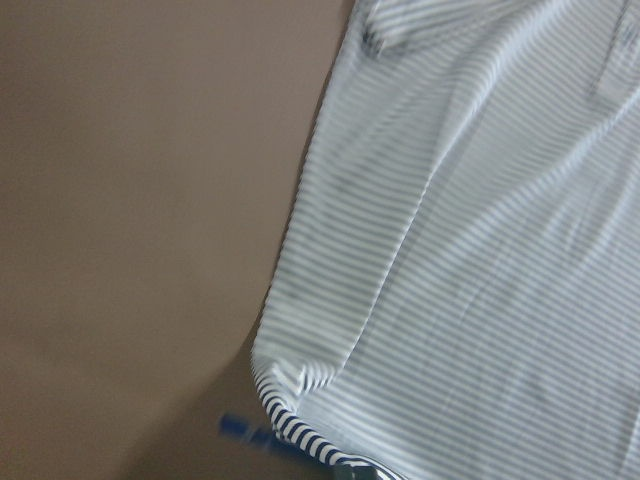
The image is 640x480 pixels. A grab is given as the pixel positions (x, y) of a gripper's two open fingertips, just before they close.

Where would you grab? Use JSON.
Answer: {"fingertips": [[290, 463], [303, 399]]}

